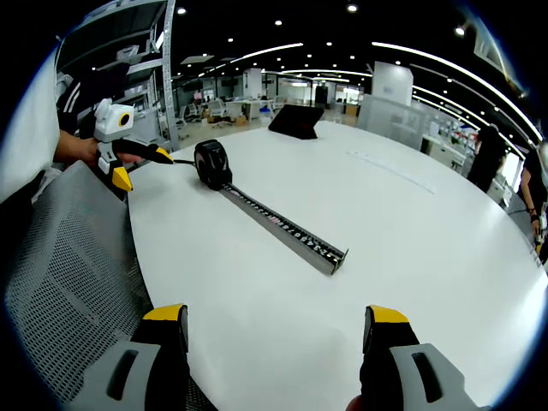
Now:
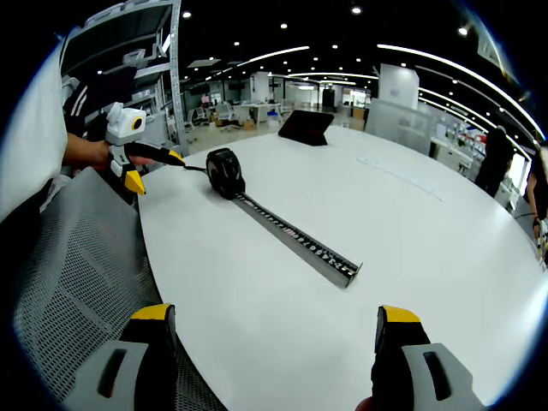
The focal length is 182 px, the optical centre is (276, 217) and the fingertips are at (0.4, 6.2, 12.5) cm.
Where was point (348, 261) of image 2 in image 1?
[334, 247]
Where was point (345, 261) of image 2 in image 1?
[330, 247]
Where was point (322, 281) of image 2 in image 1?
[308, 269]
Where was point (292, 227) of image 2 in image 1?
[277, 215]
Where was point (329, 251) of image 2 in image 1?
[314, 237]
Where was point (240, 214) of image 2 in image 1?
[227, 204]
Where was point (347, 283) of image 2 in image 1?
[332, 270]
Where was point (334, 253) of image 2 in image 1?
[319, 240]
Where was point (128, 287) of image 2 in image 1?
[117, 281]
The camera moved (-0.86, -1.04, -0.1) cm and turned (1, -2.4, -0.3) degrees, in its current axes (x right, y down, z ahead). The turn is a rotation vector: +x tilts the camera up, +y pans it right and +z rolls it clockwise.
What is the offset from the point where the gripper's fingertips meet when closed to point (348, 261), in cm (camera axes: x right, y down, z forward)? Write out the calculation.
Same point in image 1: (334, 247)
Lens distortion: small
Corrected for the turn = (334, 247) rotated by (-1, 2.4, 0.3) degrees = (343, 251)
Shift in y = 251 − 261 = -10 px
Pixels from centre = 251 − 217 = 34 px
Depth = (focal length × move down − pixels from centre × move ahead) ÷ shift = (182 × (-1.04) − 34 × (-0.1)) ÷ (-10) = (-189.28 − (-3.4)) ÷ (-10) = -185.88 ÷ (-10) = 18.6 cm
Right of the camera ≈ 8.0 cm
Down from the camera ≈ 4.9 cm
Offset = (right, down, depth) − fingertips = (8.0, 4.9, 18.6) − (0.4, 6.2, 12.5) = (7.6, -1.3, 6.1) cm
If I closed now, would that point be between the fingertips? no
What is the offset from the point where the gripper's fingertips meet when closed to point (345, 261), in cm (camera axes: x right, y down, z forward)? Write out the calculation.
Same point in image 1: (330, 247)
Lens distortion: small
Corrected for the turn = (330, 247) rotated by (-1, 2.4, 0.3) degrees = (338, 251)
Shift in y = 251 − 261 = -10 px
Pixels from centre = 251 − 217 = 34 px
Depth = (focal length × move down − pixels from centre × move ahead) ÷ shift = (182 × (-1.04) − 34 × (-0.1)) ÷ (-10) = (-189.28 − (-3.4)) ÷ (-10) = -185.88 ÷ (-10) = 18.6 cm
Right of the camera ≈ 7.6 cm
Down from the camera ≈ 4.9 cm
Offset = (right, down, depth) − fingertips = (7.6, 4.9, 18.6) − (0.4, 6.2, 12.5) = (7.2, -1.3, 6.1) cm
If I closed now, would that point be between the fingertips? no
